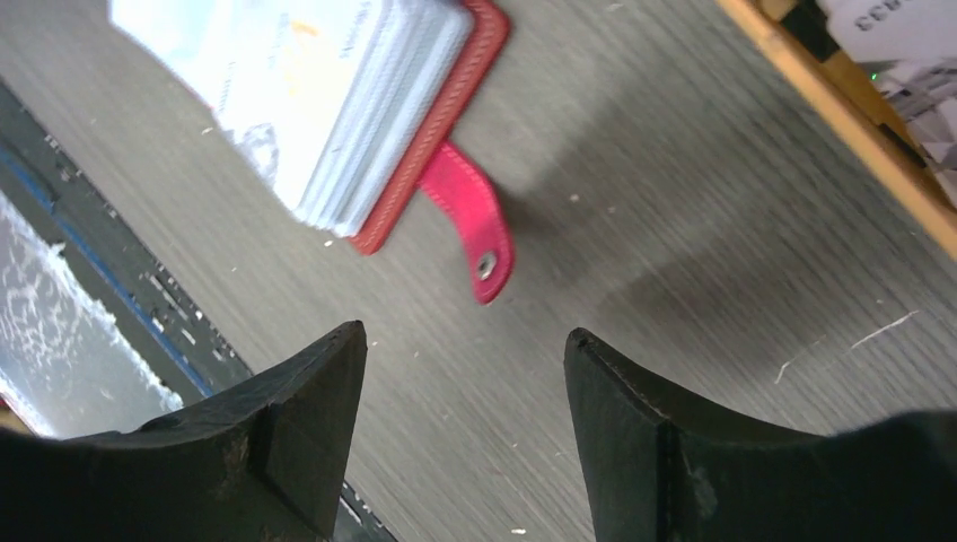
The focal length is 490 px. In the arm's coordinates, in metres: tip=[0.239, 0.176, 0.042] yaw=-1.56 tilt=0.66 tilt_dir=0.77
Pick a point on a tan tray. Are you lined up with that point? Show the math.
Tan tray: pixel (839, 96)
Spot straight below the gripper: (505, 295)
Offset right in the picture ≈ 0.076 m
Offset up in the picture ≈ 0.072 m
Picture right, in the arm's axes = (cos(yaw), sin(yaw)) = (cos(-1.56), sin(-1.56)) = (0.011, -1.000)
Picture up, in the arm's axes = (-sin(yaw), cos(yaw)) = (1.000, 0.011)
Move = offset right × picture right + offset up × picture up = 0.076 × (0.011, -1.000) + 0.072 × (1.000, 0.011) = (0.073, -0.075) m
Goal = tip + move = (0.239, 0.176) + (0.073, -0.075) = (0.312, 0.101) m
Distance to move = √(0.073² + (-0.075)²) = 0.105 m
Lined up (within 0.02 m)? 0.105 ≥ 0.02, so no
